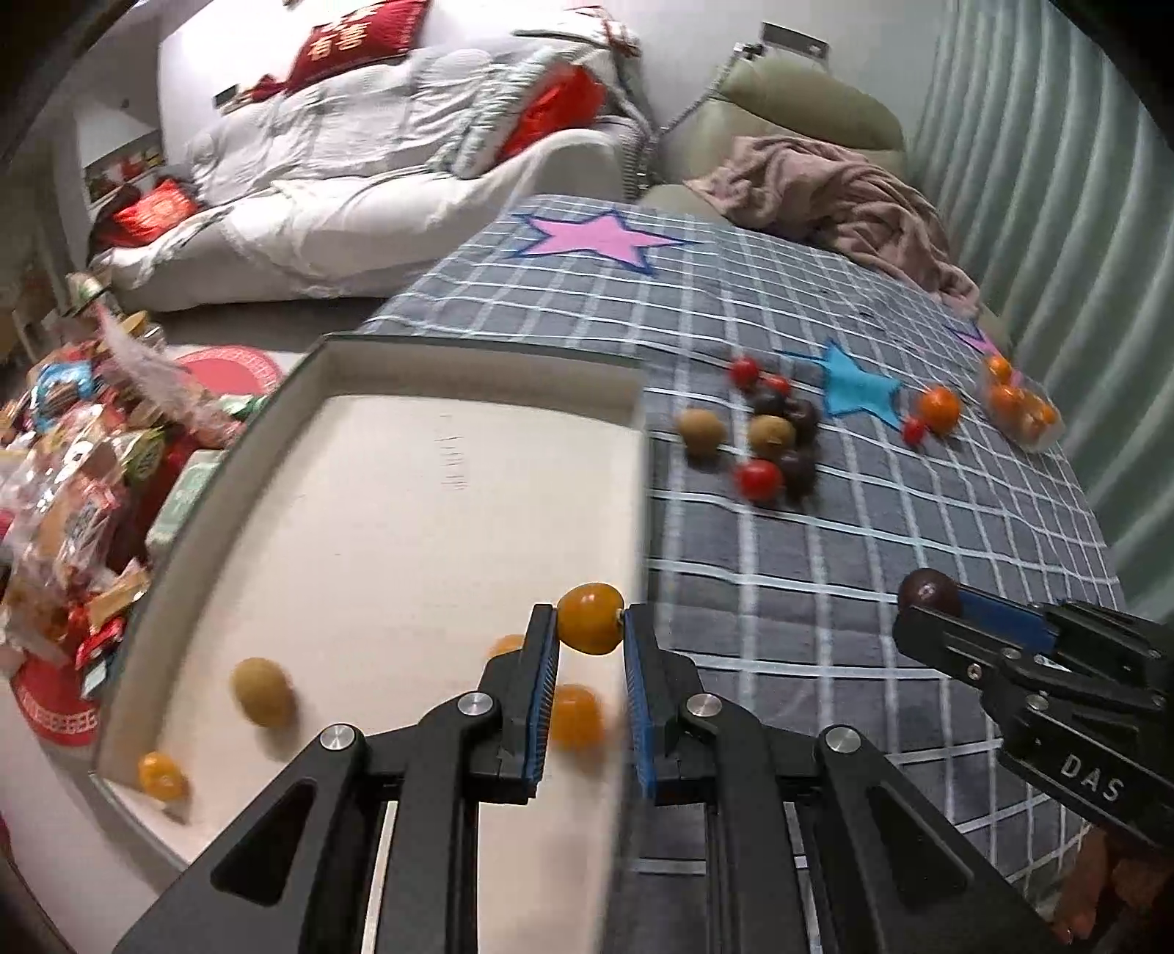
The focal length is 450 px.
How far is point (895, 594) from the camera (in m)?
0.20
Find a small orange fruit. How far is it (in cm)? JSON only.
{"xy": [589, 618], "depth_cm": 11.6}
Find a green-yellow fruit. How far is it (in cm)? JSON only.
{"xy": [261, 689], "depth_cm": 12.3}
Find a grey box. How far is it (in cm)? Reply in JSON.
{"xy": [469, 351], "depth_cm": 25.2}
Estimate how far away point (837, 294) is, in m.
0.45
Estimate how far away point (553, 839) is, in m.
0.13
